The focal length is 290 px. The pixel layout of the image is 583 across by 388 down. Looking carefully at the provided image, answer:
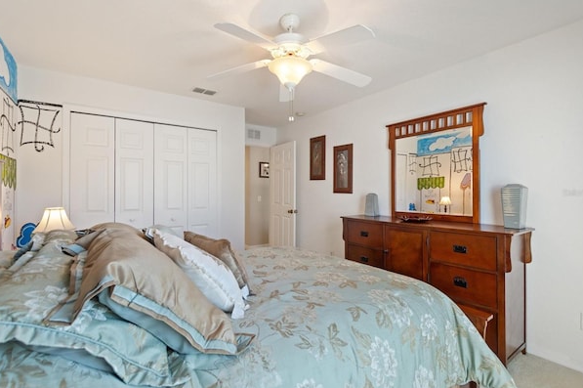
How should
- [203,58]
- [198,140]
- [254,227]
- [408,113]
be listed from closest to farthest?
[203,58]
[408,113]
[198,140]
[254,227]

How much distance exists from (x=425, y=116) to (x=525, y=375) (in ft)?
7.47

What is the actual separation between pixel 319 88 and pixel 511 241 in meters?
2.35

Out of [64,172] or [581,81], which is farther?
[64,172]

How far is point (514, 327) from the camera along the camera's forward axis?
223 cm

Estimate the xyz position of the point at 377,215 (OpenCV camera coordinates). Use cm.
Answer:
(98, 25, 341)

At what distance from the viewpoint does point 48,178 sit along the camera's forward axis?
9.57ft

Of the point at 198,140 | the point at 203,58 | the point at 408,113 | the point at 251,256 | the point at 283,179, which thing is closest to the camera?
the point at 251,256

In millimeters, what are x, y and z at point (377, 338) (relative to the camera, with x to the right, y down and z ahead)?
(325, 549, 1132)

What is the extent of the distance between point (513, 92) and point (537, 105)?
0.22 meters

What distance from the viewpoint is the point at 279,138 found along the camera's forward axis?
5.23 metres

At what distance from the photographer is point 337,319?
1107 millimetres

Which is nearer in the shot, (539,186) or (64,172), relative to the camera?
(539,186)

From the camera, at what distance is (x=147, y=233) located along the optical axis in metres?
1.37

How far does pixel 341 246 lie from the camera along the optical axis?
159 inches

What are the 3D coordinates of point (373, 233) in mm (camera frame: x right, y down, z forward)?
(821, 393, 2991)

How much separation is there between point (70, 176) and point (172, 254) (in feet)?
8.88

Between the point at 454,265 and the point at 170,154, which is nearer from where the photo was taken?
the point at 454,265

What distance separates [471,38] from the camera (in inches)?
91.9

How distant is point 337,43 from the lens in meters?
1.82

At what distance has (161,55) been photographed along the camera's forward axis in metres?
2.56

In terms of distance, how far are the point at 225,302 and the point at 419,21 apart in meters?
2.21

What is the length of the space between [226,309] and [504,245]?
1974mm
